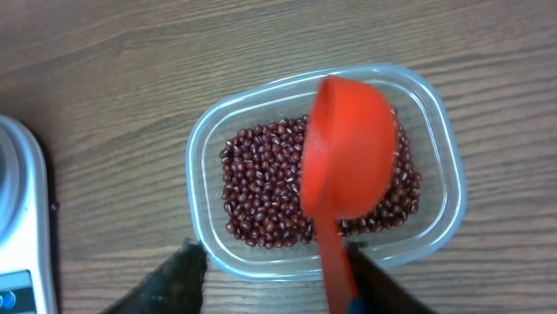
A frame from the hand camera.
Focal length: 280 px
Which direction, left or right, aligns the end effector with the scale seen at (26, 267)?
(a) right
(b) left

(b) left

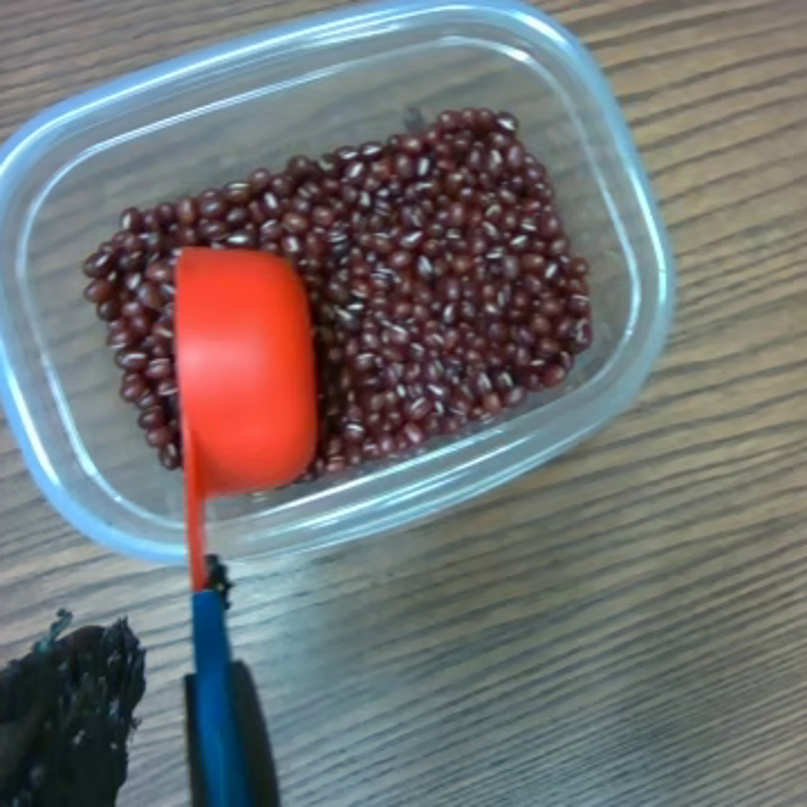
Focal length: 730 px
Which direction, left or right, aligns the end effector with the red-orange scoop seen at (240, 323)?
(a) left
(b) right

(a) left

